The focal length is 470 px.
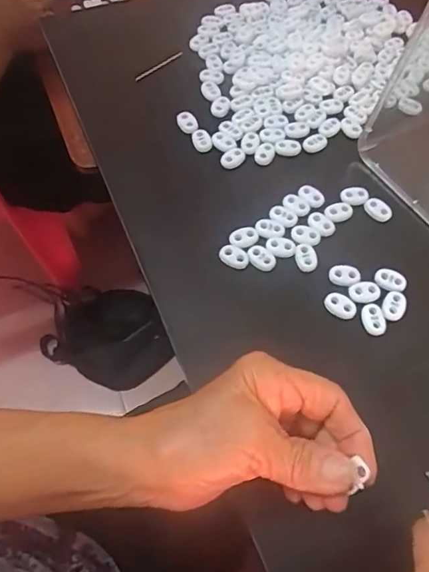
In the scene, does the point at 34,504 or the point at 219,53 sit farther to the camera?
the point at 219,53

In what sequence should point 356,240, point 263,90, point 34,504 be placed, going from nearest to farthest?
point 34,504 → point 356,240 → point 263,90

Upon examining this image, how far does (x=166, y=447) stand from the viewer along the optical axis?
230mm

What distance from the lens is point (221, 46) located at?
1.484ft

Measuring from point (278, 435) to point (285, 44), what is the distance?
1.235 feet

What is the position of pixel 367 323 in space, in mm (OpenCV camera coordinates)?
(108, 26, 329)

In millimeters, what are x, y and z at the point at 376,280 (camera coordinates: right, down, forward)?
(120, -4, 344)

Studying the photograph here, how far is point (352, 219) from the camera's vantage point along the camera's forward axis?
1.244 ft

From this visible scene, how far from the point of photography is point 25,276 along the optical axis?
105.1cm

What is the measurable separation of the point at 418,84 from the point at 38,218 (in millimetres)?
769

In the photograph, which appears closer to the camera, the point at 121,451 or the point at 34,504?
the point at 121,451

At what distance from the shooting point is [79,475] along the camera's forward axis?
25.0 centimetres

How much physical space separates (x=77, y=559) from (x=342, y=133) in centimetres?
41.3

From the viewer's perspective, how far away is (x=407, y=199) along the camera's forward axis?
1.252 ft

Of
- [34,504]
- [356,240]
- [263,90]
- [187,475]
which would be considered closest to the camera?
[187,475]

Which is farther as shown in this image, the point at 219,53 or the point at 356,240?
the point at 219,53

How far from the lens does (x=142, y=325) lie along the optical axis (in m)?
1.09

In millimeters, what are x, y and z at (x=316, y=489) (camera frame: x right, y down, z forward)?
(50, 98, 235)

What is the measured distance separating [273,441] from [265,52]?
0.37 meters

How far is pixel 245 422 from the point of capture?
0.23m

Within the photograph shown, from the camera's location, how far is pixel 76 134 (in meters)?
0.72

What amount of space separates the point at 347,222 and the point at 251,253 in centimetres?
8.9

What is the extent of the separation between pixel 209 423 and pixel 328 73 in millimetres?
349
